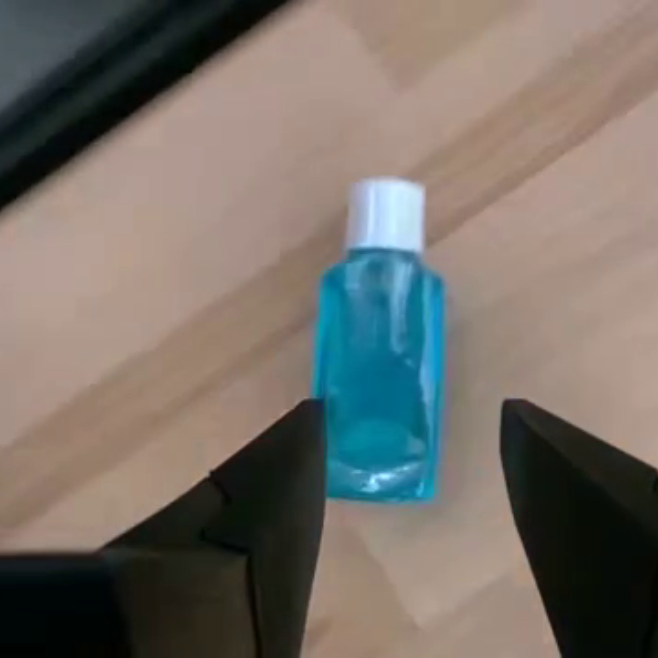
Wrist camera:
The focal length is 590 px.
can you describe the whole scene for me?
a clear blue bottle with a white cap is on a light wooden surface. two dark gripper fingers reach in from the bottom, one on each side of it. part of a dark object shows in the top left corner.
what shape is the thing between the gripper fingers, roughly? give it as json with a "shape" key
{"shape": "rectangular body with a narrower cylindrical top"}
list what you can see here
blue bottle with white cap, wooden surface, black gripper fingers, dark object in the corner
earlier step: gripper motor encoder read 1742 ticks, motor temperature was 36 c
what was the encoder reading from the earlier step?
the encoder read 1742 ticks.
Any idea how wide the white cap at pixel (386,216) is? (Unit: inches)
0.8 inches
Range to the white cap at pixel (386,216)? (Unit: inches)
6.6 inches
